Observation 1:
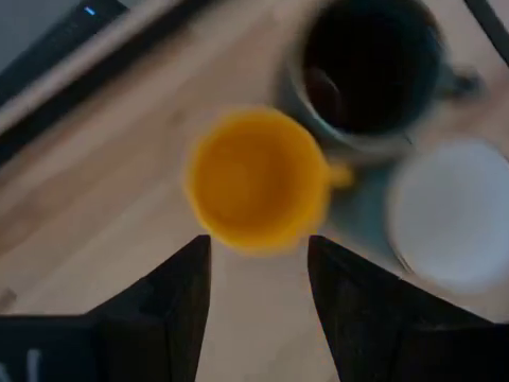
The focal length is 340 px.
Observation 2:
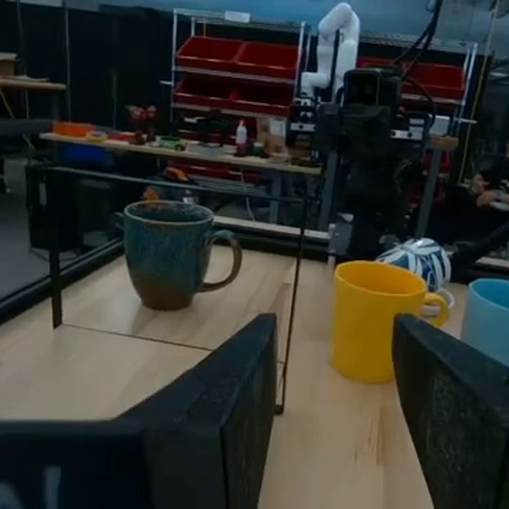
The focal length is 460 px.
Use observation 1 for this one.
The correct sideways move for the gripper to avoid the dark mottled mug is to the left.
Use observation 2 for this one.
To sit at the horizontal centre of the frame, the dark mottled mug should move right.
